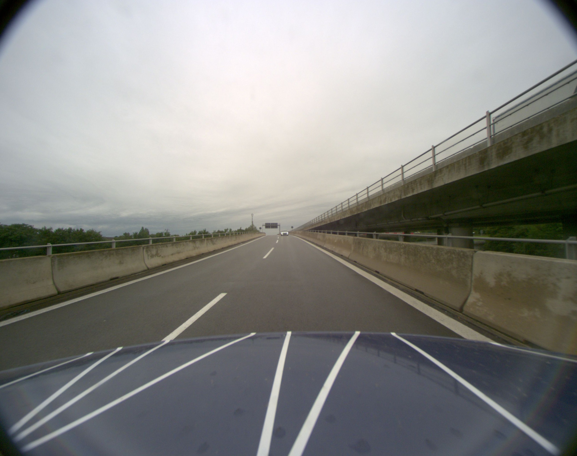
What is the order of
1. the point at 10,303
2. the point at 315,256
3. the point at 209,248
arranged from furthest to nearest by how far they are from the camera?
1. the point at 209,248
2. the point at 315,256
3. the point at 10,303

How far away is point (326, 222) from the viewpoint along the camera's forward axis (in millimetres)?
29683

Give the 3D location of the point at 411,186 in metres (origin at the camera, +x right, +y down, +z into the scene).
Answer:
(5.88, -2.10, 9.74)

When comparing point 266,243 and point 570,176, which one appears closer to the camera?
point 570,176

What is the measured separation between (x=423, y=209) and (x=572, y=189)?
26.8 ft

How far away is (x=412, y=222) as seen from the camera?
513 inches

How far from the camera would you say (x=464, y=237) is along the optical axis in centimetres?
1162

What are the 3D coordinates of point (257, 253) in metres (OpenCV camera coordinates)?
(-2.24, 1.61, 14.01)

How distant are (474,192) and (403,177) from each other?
9.81ft

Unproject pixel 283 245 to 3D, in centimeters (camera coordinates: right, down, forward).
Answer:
(-54, 147, 1919)

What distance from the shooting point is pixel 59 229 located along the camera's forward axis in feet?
202

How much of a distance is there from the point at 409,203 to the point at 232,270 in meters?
10.8

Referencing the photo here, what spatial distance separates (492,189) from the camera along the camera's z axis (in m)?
8.26

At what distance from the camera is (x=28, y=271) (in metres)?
4.74

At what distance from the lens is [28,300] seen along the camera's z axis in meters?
4.64

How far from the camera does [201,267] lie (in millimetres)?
9485

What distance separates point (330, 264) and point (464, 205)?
819 cm

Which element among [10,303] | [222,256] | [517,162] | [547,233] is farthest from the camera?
[547,233]

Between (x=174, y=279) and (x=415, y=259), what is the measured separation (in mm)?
7630

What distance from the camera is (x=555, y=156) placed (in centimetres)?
463

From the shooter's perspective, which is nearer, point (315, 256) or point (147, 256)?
point (147, 256)

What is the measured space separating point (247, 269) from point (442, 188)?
8.44 m

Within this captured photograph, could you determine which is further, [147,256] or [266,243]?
[266,243]
